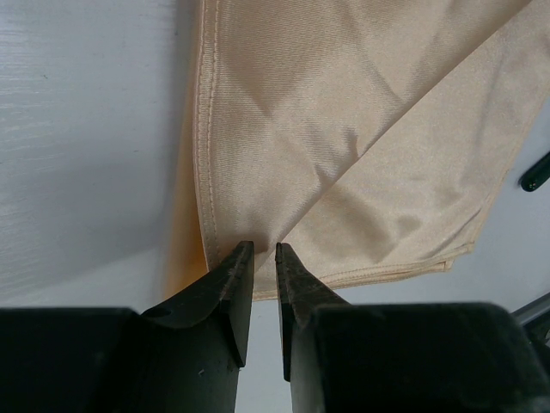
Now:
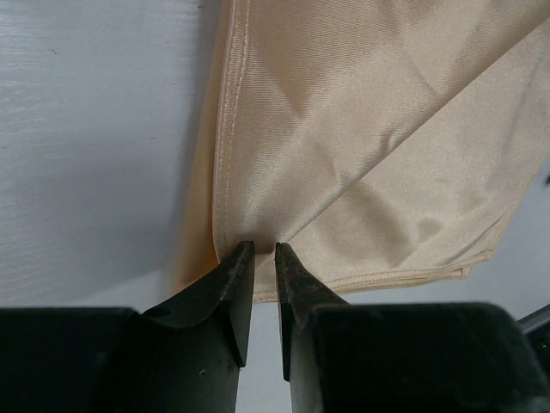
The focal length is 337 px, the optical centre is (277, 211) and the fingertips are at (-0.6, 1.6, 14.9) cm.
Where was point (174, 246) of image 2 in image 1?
[163, 246]
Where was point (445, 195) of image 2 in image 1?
[421, 193]
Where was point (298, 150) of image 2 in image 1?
[277, 155]
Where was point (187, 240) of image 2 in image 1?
[174, 240]
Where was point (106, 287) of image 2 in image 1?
[99, 287]
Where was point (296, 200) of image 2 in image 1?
[282, 202]
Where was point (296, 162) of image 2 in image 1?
[276, 166]
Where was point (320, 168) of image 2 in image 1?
[299, 171]
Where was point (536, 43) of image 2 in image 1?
[495, 47]
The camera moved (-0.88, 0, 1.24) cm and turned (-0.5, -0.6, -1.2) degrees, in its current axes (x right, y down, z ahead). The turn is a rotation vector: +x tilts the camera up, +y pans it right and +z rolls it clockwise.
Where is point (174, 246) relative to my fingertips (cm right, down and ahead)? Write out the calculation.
In image 1: (163, 246)
Lens distortion: small
With the camera's turn undone = (163, 246) rotated by (0.5, 0.6, 1.2) degrees = (166, 241)
Shift in x = 166 - 174 = -8 px, too small to triangulate
Depth: about 14.6 cm
Right of the camera = (x - centre x) * depth / focal length = (174 - 277) * 14.6 / 337 = -4.5 cm
Down from the camera = (y - centre y) * depth / focal length = (246 - 211) * 14.6 / 337 = 1.5 cm
From the fingertips = (right, down, depth) - fingertips = (-4.5, 1.5, 14.6) - (-0.6, 1.6, 14.9) = (-3.9, -0.1, -0.3) cm
Is that point where the fingertips would close? maybe
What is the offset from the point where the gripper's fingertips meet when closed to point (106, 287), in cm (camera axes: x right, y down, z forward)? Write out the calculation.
In image 1: (99, 287)
Lens distortion: small
With the camera's turn undone = (99, 287) rotated by (0.5, 0.6, 1.2) degrees = (102, 280)
Shift in y = 280 - 287 = -7 px, too small to triangulate
Depth: about 14.0 cm
Right of the camera = (x - centre x) * depth / focal length = (106 - 277) * 14.0 / 337 = -7.1 cm
Down from the camera = (y - centre y) * depth / focal length = (287 - 211) * 14.0 / 337 = 3.2 cm
From the fingertips = (right, down, depth) - fingertips = (-7.1, 3.2, 14.0) - (-0.6, 1.6, 14.9) = (-6.5, 1.6, -0.9) cm
Is that point where the fingertips would close? no
